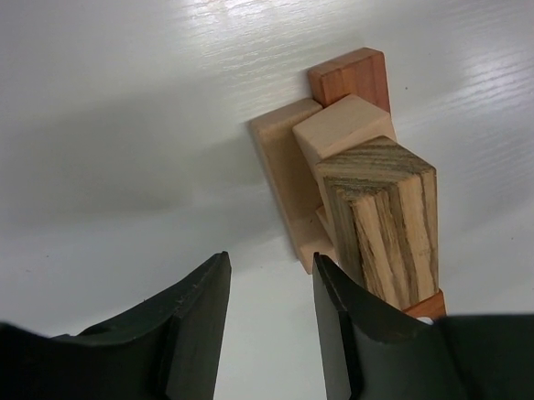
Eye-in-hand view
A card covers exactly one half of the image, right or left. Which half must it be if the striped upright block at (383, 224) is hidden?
Right.
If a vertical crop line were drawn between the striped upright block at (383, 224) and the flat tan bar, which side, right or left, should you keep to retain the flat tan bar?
Left.
